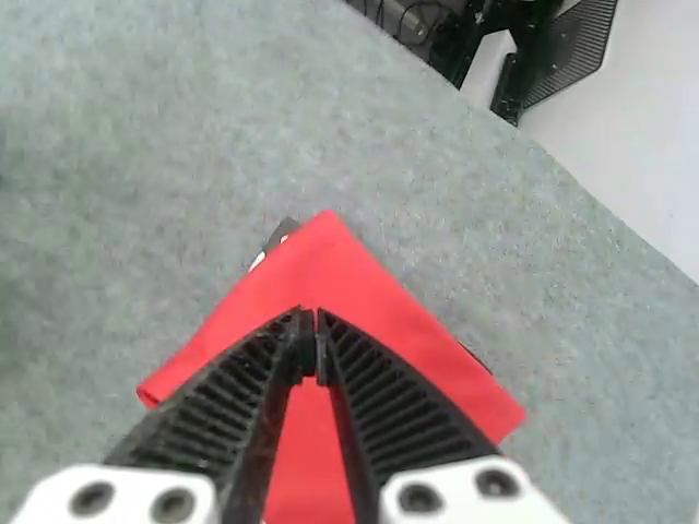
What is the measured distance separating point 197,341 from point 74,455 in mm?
102

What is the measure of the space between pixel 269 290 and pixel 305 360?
0.459 feet

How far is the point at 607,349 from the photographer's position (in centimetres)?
42.2

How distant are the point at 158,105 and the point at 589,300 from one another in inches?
14.49

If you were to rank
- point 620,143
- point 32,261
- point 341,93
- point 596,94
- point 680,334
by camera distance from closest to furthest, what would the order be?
point 32,261, point 341,93, point 680,334, point 620,143, point 596,94

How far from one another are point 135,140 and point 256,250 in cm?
10.0

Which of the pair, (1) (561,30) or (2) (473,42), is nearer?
(1) (561,30)

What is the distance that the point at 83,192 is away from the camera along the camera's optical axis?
0.294 meters

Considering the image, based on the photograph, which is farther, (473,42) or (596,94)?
(473,42)

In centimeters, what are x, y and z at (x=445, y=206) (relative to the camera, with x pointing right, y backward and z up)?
(7.9, -38.5, 3.9)

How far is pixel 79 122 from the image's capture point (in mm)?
300

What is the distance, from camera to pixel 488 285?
38.9 centimetres

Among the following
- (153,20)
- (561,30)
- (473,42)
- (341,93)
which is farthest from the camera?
(473,42)

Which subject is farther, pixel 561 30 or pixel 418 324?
pixel 561 30

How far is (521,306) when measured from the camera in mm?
397

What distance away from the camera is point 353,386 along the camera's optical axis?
0.342ft

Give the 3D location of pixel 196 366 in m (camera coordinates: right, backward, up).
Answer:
(-0.069, -0.234, -0.051)

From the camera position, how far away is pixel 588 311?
0.421 meters

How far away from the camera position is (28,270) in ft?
0.907

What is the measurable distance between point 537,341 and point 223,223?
0.854 feet

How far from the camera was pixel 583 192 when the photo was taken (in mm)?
440

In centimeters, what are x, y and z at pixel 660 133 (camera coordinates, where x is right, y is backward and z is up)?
(46.7, -73.5, 18.3)

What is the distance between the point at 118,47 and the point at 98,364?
19.6 centimetres
